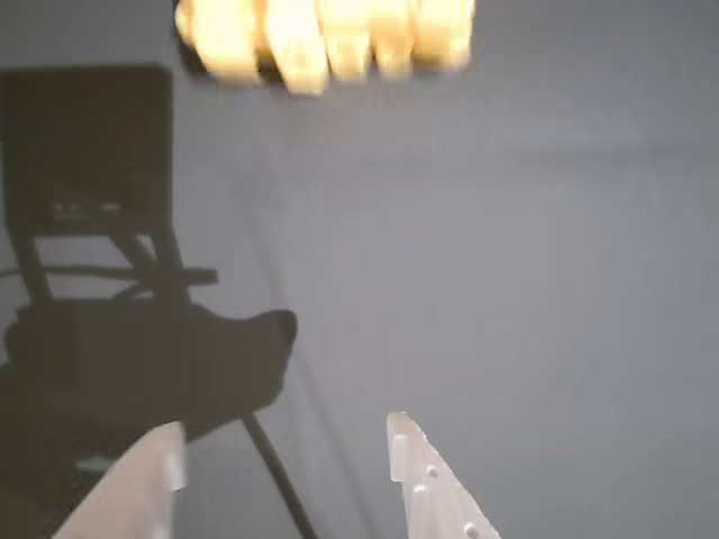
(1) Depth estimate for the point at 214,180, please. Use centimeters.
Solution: The camera is 14.5 centimeters from the point at 214,180.
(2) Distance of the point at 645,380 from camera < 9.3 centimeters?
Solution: No
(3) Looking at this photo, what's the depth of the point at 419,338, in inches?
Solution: 6.3 inches.
